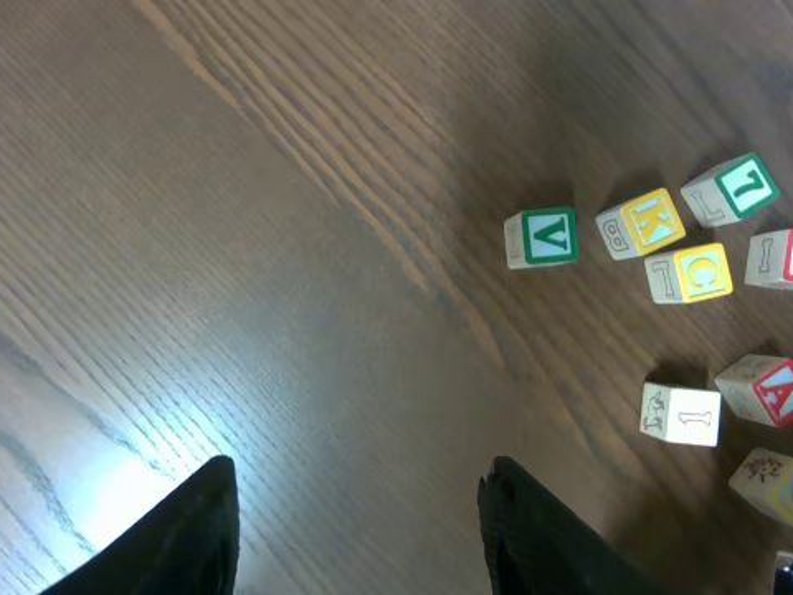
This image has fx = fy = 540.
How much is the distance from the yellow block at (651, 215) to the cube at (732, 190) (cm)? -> approximately 5.0 cm
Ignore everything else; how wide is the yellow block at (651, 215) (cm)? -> approximately 2.9 cm
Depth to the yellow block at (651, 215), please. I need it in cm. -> approximately 30.0 cm
